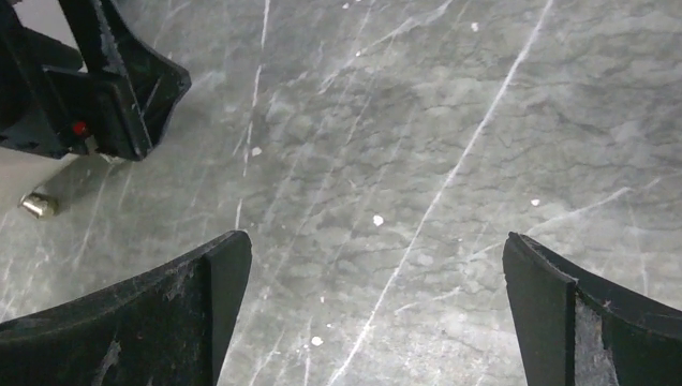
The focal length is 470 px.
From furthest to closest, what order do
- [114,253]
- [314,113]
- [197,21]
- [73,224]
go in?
[73,224] → [114,253] → [197,21] → [314,113]

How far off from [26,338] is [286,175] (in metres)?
0.266

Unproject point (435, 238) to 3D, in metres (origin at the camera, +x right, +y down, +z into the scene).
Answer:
(0.057, 0.027, 0.275)

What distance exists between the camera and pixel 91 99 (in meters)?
0.254

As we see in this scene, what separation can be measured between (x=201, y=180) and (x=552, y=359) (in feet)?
1.072

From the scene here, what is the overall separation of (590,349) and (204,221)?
1.101 ft

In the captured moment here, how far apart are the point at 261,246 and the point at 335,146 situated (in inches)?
3.70

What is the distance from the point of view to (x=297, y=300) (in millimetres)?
330

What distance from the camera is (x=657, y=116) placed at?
0.699ft

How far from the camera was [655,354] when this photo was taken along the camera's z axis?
0.060 metres

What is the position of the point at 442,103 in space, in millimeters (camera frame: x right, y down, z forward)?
(61, -54, 274)

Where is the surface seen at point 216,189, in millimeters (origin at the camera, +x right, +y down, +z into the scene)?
(-95, -3, 374)

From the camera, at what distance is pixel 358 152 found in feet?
1.001

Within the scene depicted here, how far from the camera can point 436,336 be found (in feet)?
0.899

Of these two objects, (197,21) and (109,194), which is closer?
(197,21)

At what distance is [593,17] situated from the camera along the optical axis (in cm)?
22.9

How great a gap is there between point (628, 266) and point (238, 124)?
278 millimetres

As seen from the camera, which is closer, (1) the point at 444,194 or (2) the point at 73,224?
(1) the point at 444,194

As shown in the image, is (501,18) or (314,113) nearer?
(501,18)

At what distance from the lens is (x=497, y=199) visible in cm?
25.6

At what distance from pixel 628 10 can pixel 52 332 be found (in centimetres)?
26.5

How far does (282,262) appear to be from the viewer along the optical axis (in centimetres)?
33.7

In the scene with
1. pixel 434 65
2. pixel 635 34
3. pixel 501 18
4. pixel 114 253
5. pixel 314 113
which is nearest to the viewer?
pixel 635 34
